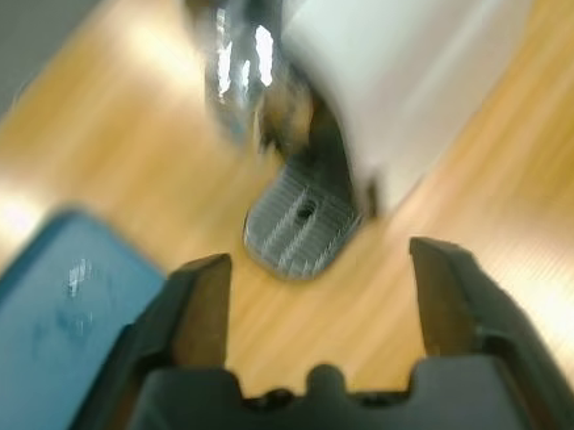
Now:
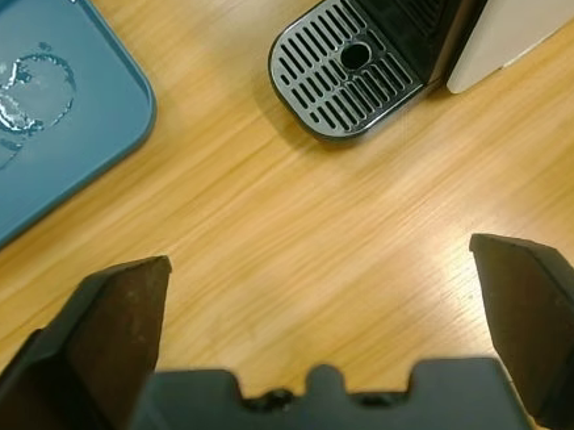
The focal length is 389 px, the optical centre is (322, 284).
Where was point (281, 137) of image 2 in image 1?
[266, 282]
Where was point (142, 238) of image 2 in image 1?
hidden
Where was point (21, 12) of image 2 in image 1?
[63, 243]
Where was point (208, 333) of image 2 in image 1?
out of view
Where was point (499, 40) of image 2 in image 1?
[404, 175]
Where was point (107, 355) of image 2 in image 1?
on the gripper
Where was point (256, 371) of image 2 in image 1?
out of view
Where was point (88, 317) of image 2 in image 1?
on the gripper
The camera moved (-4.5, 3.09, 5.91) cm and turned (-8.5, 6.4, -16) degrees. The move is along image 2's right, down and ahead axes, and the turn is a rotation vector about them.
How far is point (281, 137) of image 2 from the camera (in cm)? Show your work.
Match in image 1: (266, 282)
Lens distortion: small
Corrected for the turn = (266, 282) rotated by (8.5, -6.4, 16) degrees = (231, 202)
Parallax in y = 202 − 137 = 65 px
Pixels from centre = 202 − 284 = -82 px
Depth = (focal length × move down − pixels from centre × move ahead) / parallax = (389 × 3.09 − (-82) × 5.91) / 65 = (1202.01 − (-484.62)) / 65 = 1686.63 / 65 = 25.9 cm
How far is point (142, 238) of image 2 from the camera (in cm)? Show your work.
Match in image 1: hidden, so can't triangulate
Depth ≈ 26.4 cm
